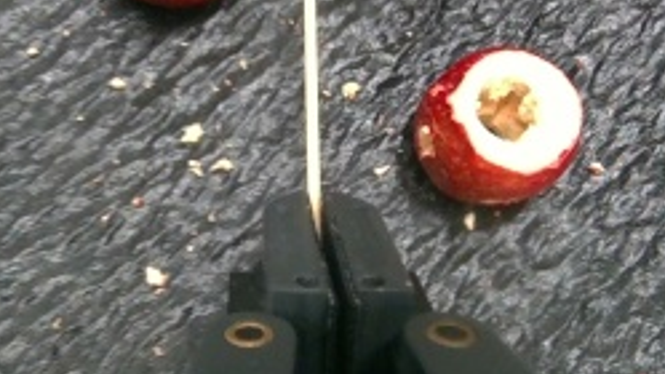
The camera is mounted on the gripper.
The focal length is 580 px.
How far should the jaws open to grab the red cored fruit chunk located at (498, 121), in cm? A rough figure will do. About 3 cm.
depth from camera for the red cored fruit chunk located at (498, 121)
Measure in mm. About 110 mm.
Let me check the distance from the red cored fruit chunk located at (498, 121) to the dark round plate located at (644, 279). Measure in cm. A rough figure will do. About 4 cm.
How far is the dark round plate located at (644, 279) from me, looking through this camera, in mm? About 116 mm.
